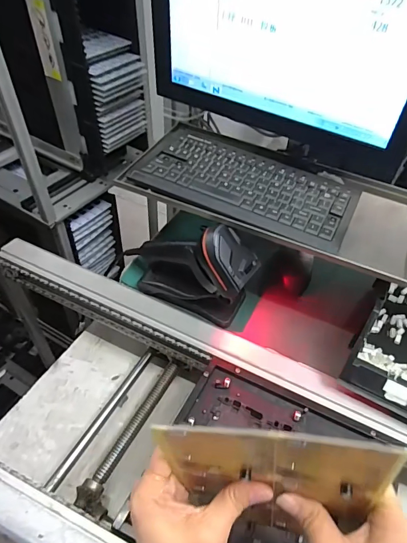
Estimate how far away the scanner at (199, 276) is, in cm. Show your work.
Edges: (124, 252), (242, 303)
True size: about 18.8 cm
Size in pixels = sqrt((242 - 124)^2 + (303 - 252)^2) = 129 px
Focal length: about 380 px
Depth = focal length * true size / size in pixels = 380 * 18.8 / 129 = 55.4 cm
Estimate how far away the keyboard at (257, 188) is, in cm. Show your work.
Edges: (148, 150), (349, 222)
True size: about 30.0 cm
Size in pixels = sqrt((349 - 148)^2 + (222 - 150)^2) = 214 px
Depth = focal length * true size / size in pixels = 380 * 30.0 / 214 = 53.3 cm
